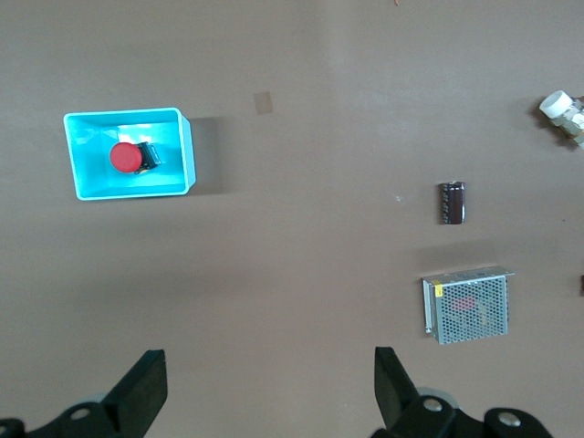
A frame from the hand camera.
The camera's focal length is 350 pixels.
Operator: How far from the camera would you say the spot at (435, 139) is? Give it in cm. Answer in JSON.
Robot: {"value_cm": 52.1}
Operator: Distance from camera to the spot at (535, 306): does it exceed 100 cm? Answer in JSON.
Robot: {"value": false}
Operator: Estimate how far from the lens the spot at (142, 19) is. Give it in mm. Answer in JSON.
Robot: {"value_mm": 475}
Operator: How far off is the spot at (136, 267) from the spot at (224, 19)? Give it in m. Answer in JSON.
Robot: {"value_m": 0.383}
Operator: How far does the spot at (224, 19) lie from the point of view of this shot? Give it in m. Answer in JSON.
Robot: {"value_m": 0.478}
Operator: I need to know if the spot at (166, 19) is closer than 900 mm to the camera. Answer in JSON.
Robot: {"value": true}
